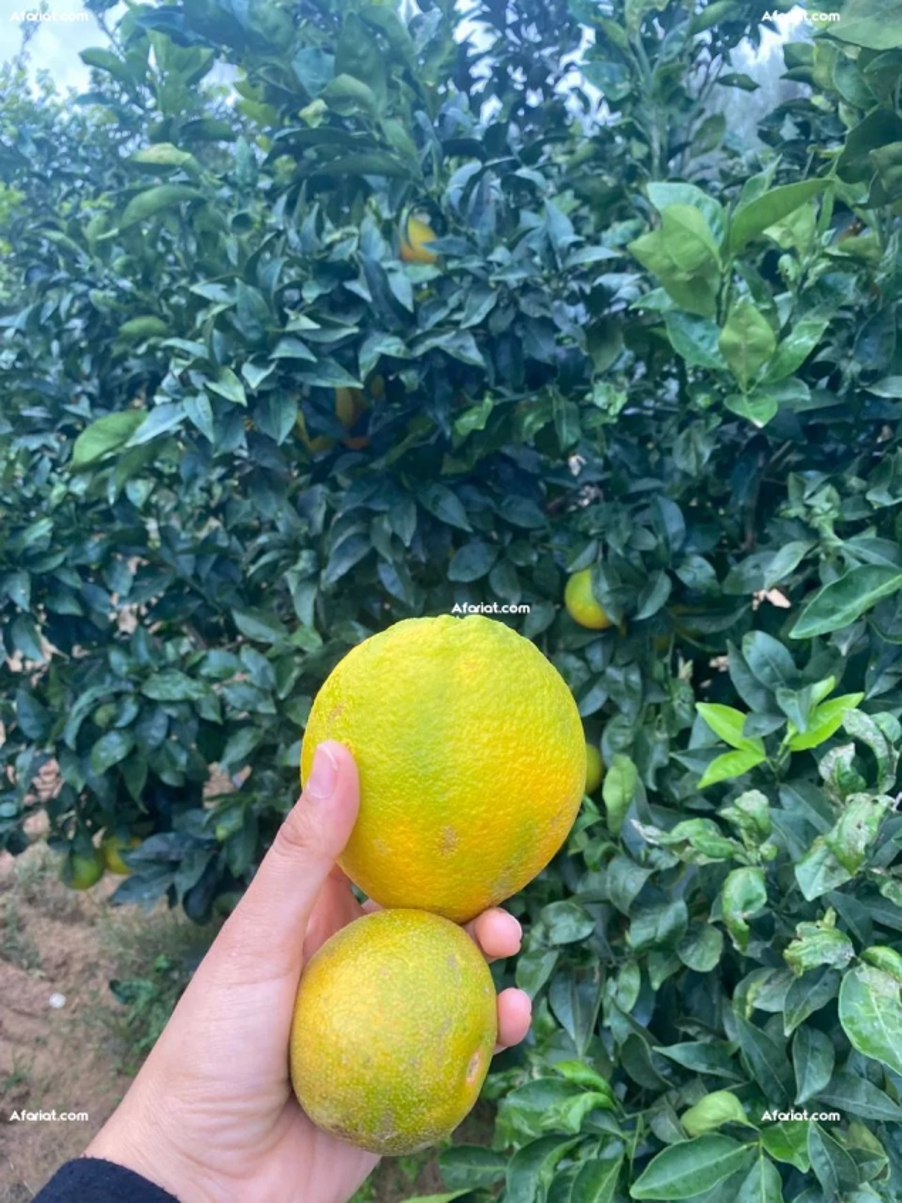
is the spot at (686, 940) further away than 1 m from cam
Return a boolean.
False
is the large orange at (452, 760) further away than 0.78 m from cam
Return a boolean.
False
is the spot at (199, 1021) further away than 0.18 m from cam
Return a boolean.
True
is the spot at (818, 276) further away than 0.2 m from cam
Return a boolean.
True
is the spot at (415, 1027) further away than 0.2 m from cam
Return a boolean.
True
